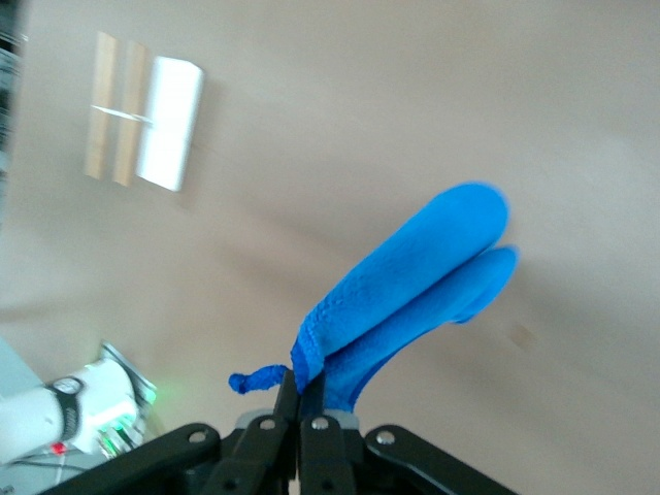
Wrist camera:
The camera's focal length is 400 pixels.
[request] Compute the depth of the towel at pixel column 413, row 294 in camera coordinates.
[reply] Maybe 7.6 in.
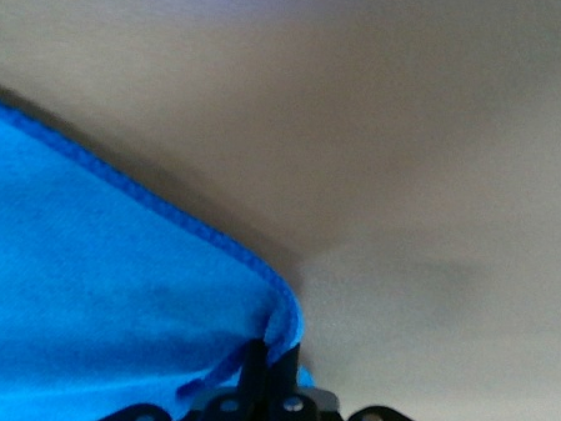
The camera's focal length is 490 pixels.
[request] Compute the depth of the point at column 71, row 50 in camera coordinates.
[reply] Maybe 3.7 in.
